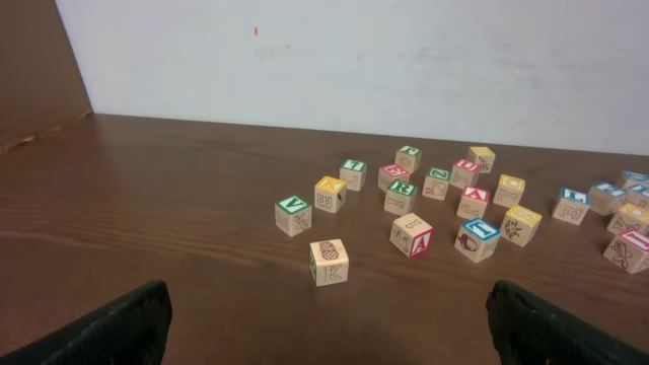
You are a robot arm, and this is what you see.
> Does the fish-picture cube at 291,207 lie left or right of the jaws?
left
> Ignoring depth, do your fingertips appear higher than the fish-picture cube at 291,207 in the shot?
no
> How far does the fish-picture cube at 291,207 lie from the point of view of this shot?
about 359 mm
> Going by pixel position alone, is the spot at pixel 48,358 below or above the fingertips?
below
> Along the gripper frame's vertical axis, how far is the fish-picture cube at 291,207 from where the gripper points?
down 109 mm
